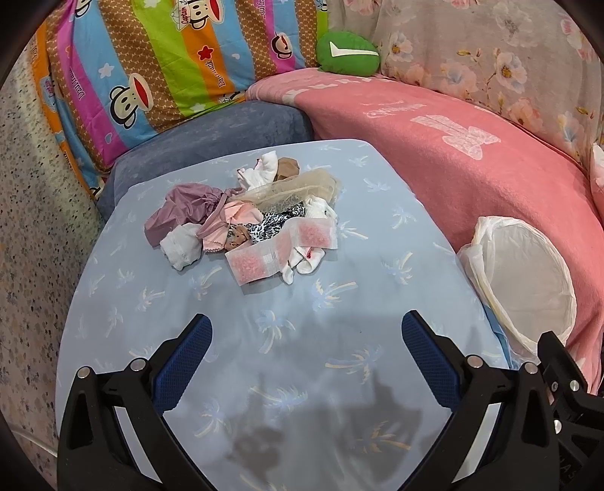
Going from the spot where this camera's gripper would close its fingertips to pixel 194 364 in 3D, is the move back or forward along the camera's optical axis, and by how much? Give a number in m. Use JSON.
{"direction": "back", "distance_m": 0.045}

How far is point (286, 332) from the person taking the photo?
0.763 ft

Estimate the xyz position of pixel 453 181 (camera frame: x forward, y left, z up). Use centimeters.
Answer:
(41.0, -31.3, 13.8)

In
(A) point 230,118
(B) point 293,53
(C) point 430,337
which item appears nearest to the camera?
(C) point 430,337

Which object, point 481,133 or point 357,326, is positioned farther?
point 481,133

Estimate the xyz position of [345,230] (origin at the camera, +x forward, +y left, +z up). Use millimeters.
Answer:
(321, -54, 22)

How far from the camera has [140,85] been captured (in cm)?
55.0

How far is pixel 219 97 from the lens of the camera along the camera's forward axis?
2.777 ft

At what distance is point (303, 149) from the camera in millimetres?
492

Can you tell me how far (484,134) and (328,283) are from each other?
652mm

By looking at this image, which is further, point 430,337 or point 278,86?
point 278,86

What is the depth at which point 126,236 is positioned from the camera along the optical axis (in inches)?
14.16

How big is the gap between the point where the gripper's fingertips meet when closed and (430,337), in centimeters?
7.1

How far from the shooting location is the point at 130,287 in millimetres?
280

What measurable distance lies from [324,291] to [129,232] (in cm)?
40.2

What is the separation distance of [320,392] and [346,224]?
8.85 inches

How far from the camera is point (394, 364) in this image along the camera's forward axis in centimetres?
19.9

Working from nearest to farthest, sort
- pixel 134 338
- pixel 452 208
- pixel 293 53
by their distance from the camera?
pixel 134 338, pixel 452 208, pixel 293 53

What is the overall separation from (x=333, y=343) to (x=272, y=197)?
192mm

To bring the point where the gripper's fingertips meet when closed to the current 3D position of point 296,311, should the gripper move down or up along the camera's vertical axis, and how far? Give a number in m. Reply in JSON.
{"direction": "down", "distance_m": 0.036}

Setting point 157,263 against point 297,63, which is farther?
point 297,63

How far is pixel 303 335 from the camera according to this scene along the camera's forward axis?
230mm

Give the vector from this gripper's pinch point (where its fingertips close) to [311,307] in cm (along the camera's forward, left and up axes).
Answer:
(11.9, -0.5, -3.2)

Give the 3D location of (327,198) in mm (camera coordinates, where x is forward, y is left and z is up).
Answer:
(314, -27, 65)

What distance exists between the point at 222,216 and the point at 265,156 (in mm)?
105

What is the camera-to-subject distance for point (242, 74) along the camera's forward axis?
823 millimetres

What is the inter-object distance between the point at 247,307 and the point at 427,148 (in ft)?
1.553
